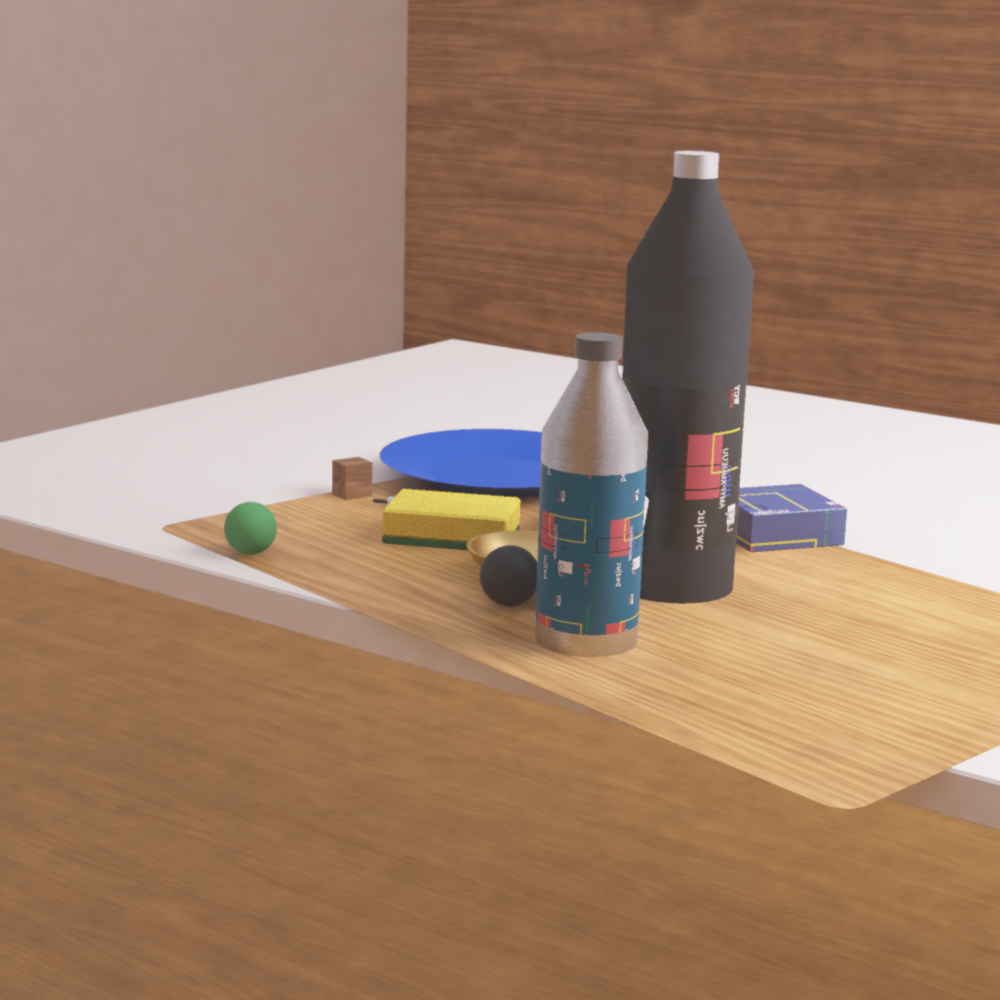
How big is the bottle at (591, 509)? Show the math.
True size ≈ 20.9 cm
Edges: (585, 656), (599, 333)
Size in the image = √((599 − 585)² + (656 − 333)²) = 323 px
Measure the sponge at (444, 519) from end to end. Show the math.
True size ≈ 10.6 cm
Edges: (382, 515), (518, 525)
Size in the image = √((518 − 382)² + (525 − 515)²) = 136 px
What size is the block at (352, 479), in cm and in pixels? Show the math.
True size ≈ 3.5 cm
Edges: (352, 457), (352, 499)
Size in the image = 499 − 457 = 42 px
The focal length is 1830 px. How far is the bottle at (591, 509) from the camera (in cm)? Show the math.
Distance = focal length × true size / size in the image = 1830 × 20.9 / 323 = 118.4 cm
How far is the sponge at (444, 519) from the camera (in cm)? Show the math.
Distance = focal length × true size / size in the image = 1830 × 10.6 / 136 = 142.6 cm
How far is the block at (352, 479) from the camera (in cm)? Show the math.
Distance = focal length × true size / size in the image = 1830 × 3.5 / 42 = 152.5 cm
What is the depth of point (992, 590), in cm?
134.5
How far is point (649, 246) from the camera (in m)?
1.254
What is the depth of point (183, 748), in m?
2.626
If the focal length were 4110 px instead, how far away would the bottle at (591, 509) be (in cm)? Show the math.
Distance = focal length × true size / size in the image = 4110 × 20.9 / 323 = 265.9 cm
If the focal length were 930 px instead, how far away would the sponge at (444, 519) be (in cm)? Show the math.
Distance = focal length × true size / size in the image = 930 × 10.6 / 136 = 72.5 cm
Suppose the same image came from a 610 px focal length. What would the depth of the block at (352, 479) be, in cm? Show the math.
Distance = focal length × true size / size in the image = 610 × 3.5 / 42 = 50.8 cm
